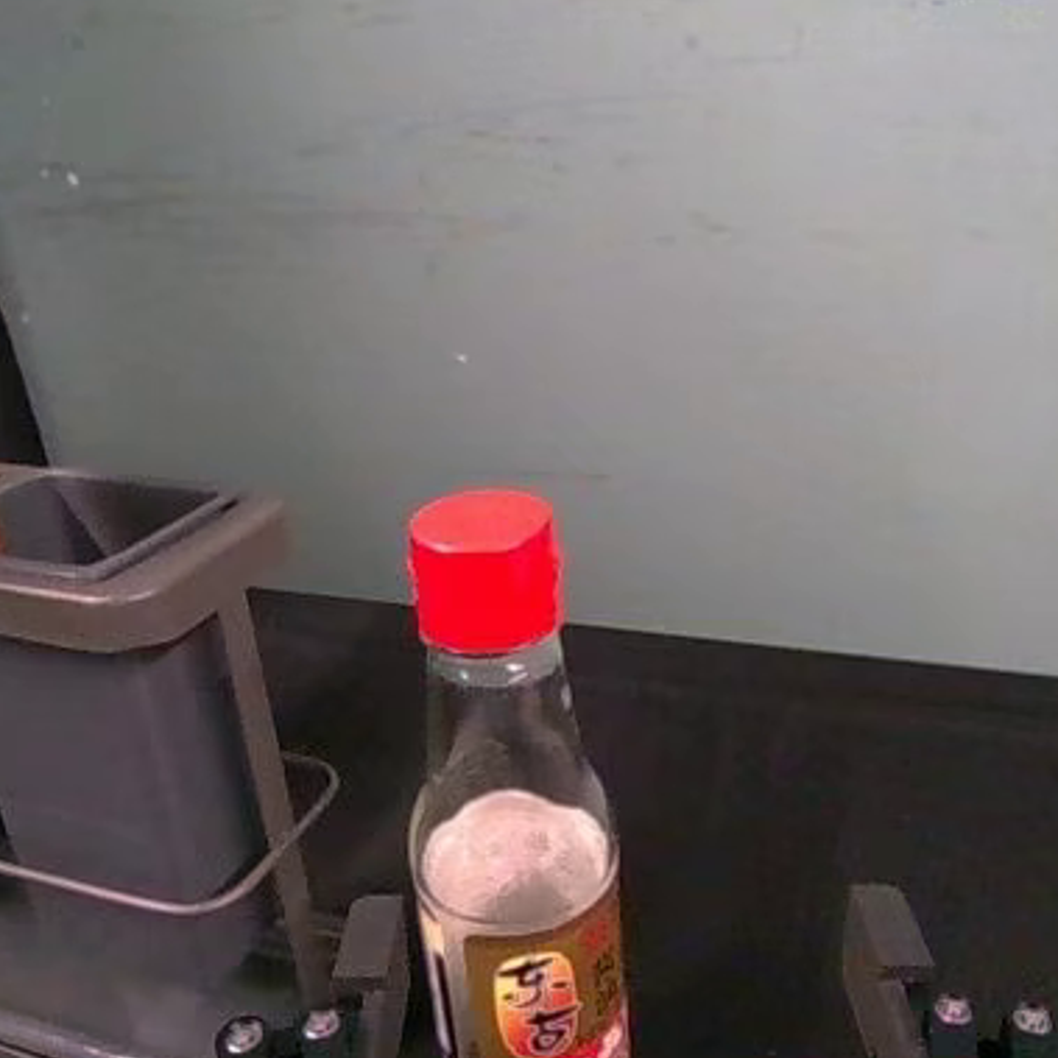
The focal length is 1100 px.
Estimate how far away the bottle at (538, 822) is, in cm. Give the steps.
True size ≈ 4.5 cm
Endpoints: (411, 840), (610, 812)
Size in the image = √((610 − 411)² + (840 − 812)²) = 201 px
Distance = focal length × true size / size in the image = 1100 × 4.5 / 201 = 24.6 cm
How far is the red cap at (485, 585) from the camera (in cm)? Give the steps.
True size ≈ 3.3 cm
Endpoints: (485, 492), (485, 651)
Size in the image = 651 − 492 = 159 px
Distance = focal length × true size / size in the image = 1100 × 3.3 / 159 = 22.8 cm
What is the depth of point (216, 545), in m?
0.24
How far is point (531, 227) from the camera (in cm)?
77.8
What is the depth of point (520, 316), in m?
0.81
